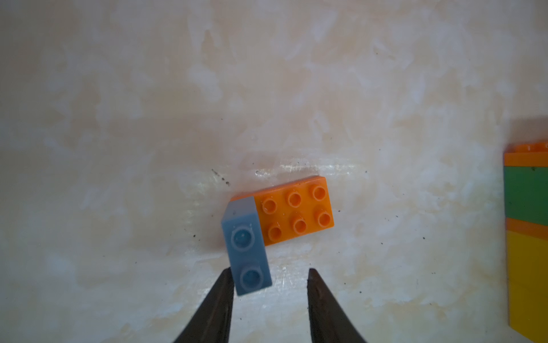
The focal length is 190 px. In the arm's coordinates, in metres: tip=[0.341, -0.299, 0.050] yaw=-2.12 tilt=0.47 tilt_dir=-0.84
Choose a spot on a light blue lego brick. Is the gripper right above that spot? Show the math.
Light blue lego brick: pixel (246, 246)
Where the gripper would land: (270, 276)
Offset right in the picture ≈ -0.013 m
Offset up in the picture ≈ 0.021 m
Picture right, in the arm's axes = (cos(yaw), sin(yaw)) = (cos(-2.12), sin(-2.12)) = (-0.522, -0.853)
Picture up, in the arm's axes = (-sin(yaw), cos(yaw)) = (0.853, -0.522)
Move = offset right * picture right + offset up * picture up = -0.013 * (-0.522, -0.853) + 0.021 * (0.853, -0.522) = (0.025, 0.000) m
Goal = tip + move = (0.341, -0.299) + (0.025, 0.000) = (0.366, -0.299) m
Distance to move = sqrt(0.025^2 + 0.000^2) = 0.025 m
Lined up (within 0.02 m)? 0.025 >= 0.02, so no
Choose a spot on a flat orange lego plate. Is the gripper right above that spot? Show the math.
Flat orange lego plate: pixel (296, 211)
Where the gripper would land: (270, 276)
Offset right in the picture ≈ 0.020 m
Offset up in the picture ≈ 0.024 m
Picture right, in the arm's axes = (cos(yaw), sin(yaw)) = (cos(-2.12), sin(-2.12)) = (-0.522, -0.853)
Picture up, in the arm's axes = (-sin(yaw), cos(yaw)) = (0.853, -0.522)
Move = offset right * picture right + offset up * picture up = 0.020 * (-0.522, -0.853) + 0.024 * (0.853, -0.522) = (0.010, -0.030) m
Goal = tip + move = (0.341, -0.299) + (0.010, -0.030) = (0.351, -0.329) m
Distance to move = sqrt(0.010^2 + (-0.030)^2) = 0.032 m
Lined up (within 0.02 m)? 0.032 >= 0.02, so no
